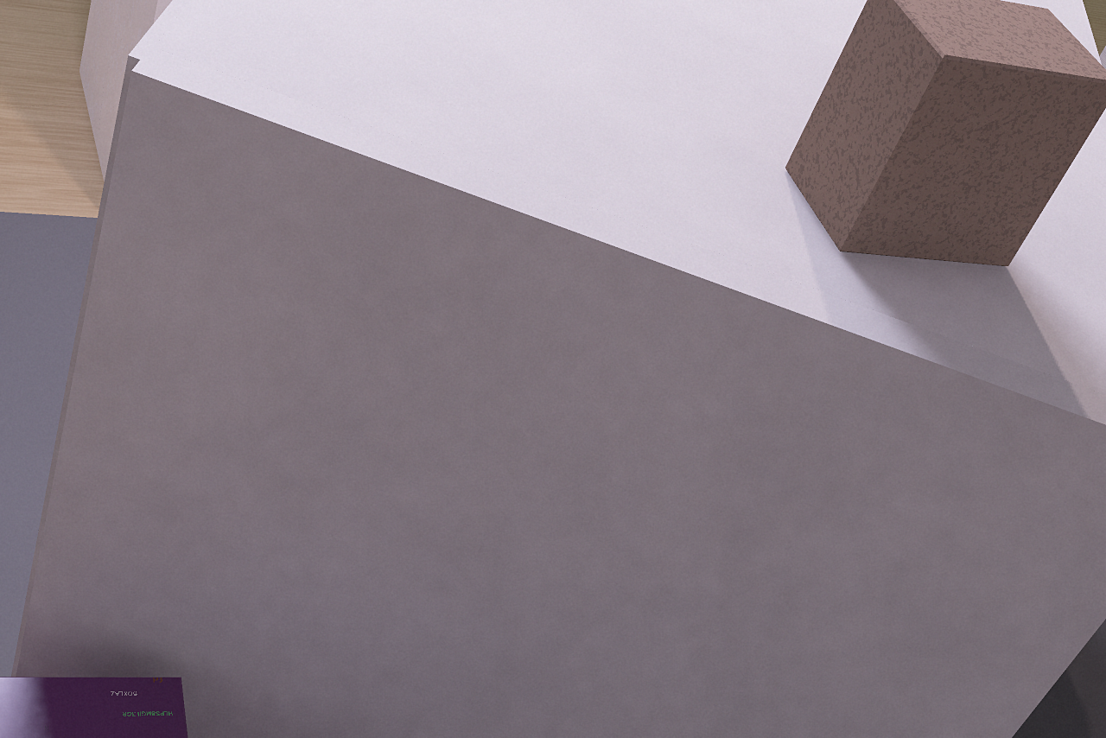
<question>Which has the lower depth value, pixel 473,690 or pixel 142,279? Tell me briefly.</question>
<answer>Of pixel 142,279 and pixel 473,690, the one nearer the lens is pixel 142,279.</answer>
<question>Which has the lower depth value, pixel 9,178 or pixel 101,418? Tell me briefly.</question>
<answer>Of pixel 101,418 and pixel 9,178, the one nearer the lens is pixel 101,418.</answer>
<question>At what distance from the camera does the box at 946,129 appear? Tell me briefly.</question>
<answer>The camera is separated from the box at 946,129 by 44.5 cm.</answer>
